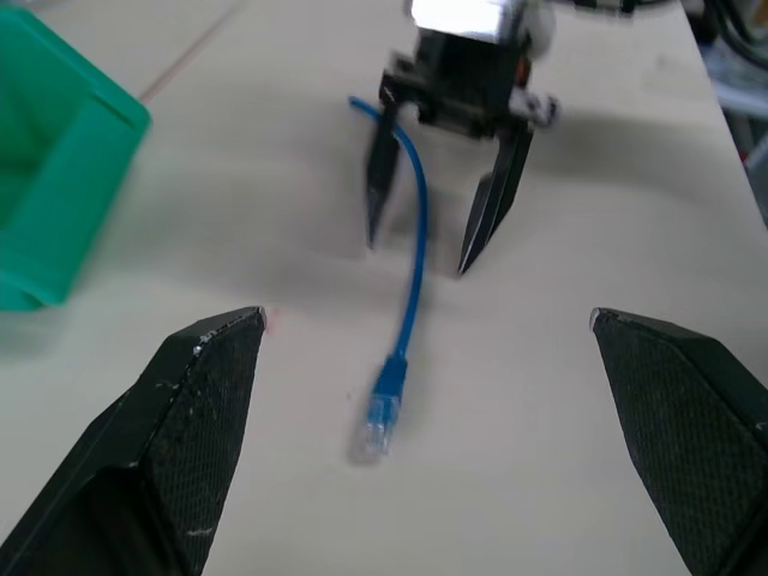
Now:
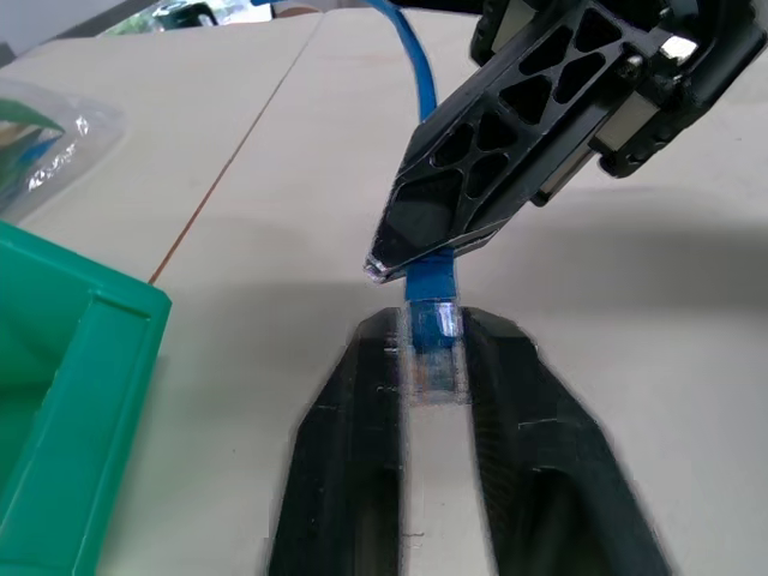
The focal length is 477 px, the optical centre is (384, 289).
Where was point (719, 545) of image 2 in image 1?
[489, 353]
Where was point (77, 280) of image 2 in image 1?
[80, 78]
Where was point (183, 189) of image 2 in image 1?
[170, 38]
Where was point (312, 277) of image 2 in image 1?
[268, 137]
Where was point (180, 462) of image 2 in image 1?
[138, 241]
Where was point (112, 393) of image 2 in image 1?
[96, 171]
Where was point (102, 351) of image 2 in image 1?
[93, 138]
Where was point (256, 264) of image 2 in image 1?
[224, 116]
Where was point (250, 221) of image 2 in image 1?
[226, 81]
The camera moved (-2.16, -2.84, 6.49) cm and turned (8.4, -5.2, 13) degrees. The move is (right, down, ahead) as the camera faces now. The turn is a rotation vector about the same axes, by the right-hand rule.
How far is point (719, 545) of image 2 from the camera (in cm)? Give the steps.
In image 1: (489, 353)
Lens distortion: small
Corrected for the turn = (489, 353) rotated by (-8.4, 5.2, -13) degrees = (559, 396)
Parallax in x = 559 - 719 = -160 px
Pixels from centre = 559 - 384 = 175 px
Depth = (focal length * move right - pixels from centre * move ahead) / parallax = (477 * (-2.16) - 175 * 6.49) / (-160) = (-1030.32 - 1135.75) / (-160) = -2166.07 / (-160) = 13.5 cm
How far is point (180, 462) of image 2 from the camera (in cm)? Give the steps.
In image 1: (138, 241)
Lens distortion: small
Corrected for the turn = (138, 241) rotated by (-8.4, 5.2, -13) degrees = (193, 361)
Parallax in y = 361 - 462 = -101 px
Pixels from centre = 361 - 289 = 72 px
Depth = (focal length * move down - pixels from centre * move ahead) / parallax = (477 * (-2.84) - 72 * 6.49) / (-101) = (-1354.68 - 467.28) / (-101) = -1821.96 / (-101) = 18.0 cm
